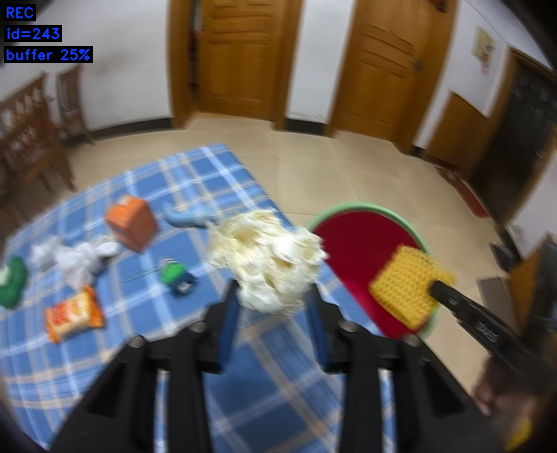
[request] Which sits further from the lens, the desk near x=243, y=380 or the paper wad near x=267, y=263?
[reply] desk
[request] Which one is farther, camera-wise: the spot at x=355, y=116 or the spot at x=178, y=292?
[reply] spot at x=355, y=116
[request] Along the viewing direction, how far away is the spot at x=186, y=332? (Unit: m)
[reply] 0.07
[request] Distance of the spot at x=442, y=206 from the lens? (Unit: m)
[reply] 1.37
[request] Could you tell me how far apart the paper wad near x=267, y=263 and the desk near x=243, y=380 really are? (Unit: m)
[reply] 0.13
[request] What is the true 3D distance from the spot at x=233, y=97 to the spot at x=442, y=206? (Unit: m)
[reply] 2.09
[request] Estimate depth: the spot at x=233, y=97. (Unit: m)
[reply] 1.70
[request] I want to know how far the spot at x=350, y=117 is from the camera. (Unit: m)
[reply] 1.80
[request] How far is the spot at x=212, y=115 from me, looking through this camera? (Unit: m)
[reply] 1.82
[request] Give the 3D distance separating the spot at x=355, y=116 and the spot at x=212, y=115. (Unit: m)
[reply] 1.40
